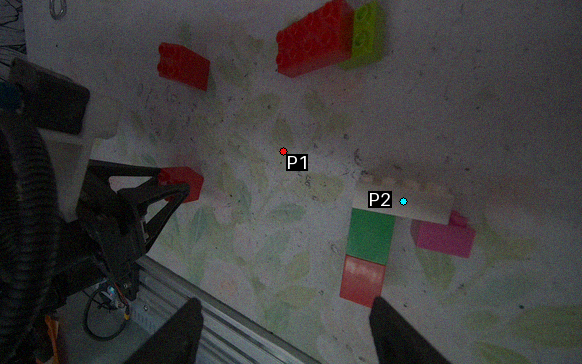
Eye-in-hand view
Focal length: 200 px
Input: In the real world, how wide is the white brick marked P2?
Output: 0.028 m
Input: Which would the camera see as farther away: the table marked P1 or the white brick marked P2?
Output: the table
